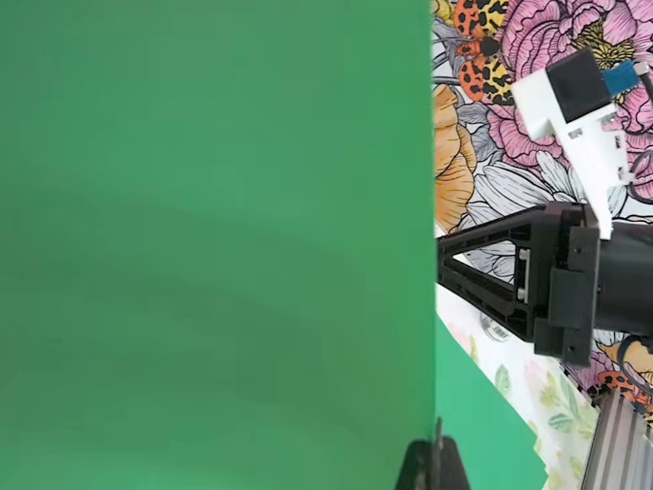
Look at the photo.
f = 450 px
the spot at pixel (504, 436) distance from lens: 525 mm
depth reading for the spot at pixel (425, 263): 89 mm
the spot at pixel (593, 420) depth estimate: 597 mm
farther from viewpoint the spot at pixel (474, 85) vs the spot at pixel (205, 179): the spot at pixel (474, 85)
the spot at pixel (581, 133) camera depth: 213 mm
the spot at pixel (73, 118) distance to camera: 111 mm
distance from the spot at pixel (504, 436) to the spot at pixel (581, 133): 421 mm
